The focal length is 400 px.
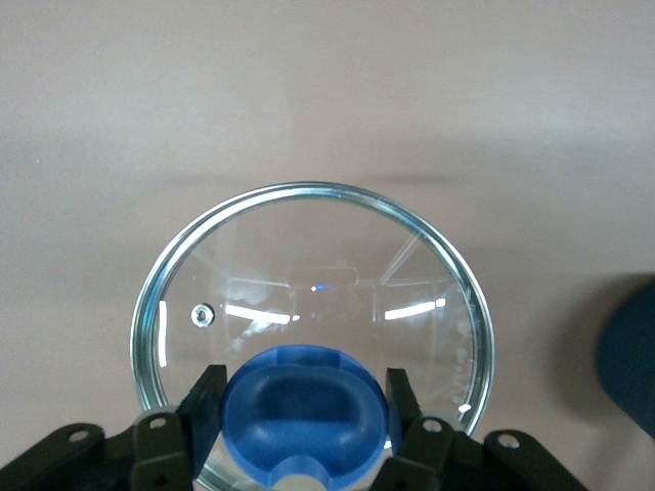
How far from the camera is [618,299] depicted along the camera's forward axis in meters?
0.378

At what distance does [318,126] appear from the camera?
33.8 cm

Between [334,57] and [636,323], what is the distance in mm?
346

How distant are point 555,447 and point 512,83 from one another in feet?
1.235

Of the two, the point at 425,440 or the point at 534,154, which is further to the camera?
the point at 534,154

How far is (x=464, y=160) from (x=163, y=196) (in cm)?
26.8

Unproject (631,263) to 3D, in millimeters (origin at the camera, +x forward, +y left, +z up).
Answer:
(369, -283, -13)

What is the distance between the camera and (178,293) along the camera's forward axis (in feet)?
0.986

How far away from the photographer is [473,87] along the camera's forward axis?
1.079ft

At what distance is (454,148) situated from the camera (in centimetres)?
34.2

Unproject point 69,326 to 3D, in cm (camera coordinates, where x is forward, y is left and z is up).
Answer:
(38.8, 25.8, -7.6)

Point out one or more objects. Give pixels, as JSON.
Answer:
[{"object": "glass lid", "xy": [311, 328]}]

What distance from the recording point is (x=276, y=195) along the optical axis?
18.9 cm

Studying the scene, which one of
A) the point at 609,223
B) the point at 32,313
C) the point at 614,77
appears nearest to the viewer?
the point at 614,77

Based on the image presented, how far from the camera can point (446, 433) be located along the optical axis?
110 mm

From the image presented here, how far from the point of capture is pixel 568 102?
332 millimetres

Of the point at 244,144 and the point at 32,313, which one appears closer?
the point at 244,144

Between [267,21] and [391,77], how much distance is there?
0.109m
